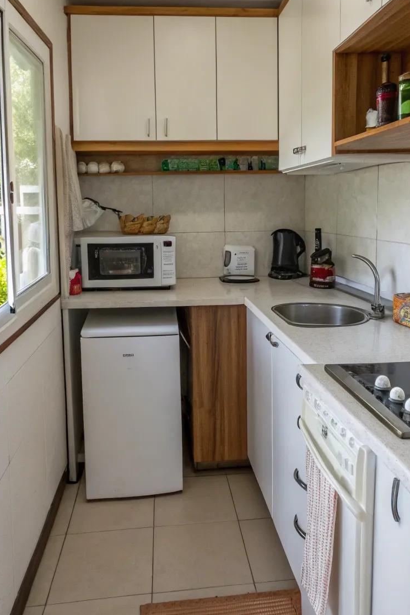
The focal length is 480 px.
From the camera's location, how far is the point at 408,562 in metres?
0.89

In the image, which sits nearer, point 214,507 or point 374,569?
point 374,569

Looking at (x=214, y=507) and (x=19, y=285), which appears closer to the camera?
(x=19, y=285)

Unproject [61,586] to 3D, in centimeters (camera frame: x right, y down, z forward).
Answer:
(-52, 100, 183)

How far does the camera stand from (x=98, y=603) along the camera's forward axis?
176cm

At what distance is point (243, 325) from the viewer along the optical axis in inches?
92.9

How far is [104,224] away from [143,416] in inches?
46.6

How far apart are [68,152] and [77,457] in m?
1.53

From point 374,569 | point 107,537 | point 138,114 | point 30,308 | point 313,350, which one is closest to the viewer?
point 374,569

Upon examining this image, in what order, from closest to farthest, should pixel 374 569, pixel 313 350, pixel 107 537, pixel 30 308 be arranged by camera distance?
1. pixel 374 569
2. pixel 313 350
3. pixel 30 308
4. pixel 107 537

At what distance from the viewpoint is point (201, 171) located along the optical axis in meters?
2.71

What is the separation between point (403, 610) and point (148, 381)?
4.89 feet

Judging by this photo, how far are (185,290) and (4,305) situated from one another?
1.13 m

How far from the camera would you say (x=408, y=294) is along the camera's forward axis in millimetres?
1797

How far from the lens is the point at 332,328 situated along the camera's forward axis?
1.72 metres

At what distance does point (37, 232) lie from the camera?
201 cm

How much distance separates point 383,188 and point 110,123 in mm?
1409

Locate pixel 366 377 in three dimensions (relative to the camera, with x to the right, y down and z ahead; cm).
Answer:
(40, 17, 124)

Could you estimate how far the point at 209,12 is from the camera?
95.2 inches

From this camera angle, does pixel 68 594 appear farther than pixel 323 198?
No

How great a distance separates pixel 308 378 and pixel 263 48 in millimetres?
1979

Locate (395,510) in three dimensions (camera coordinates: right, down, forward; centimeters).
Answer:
(35, 37, 93)

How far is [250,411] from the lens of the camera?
2.37 m
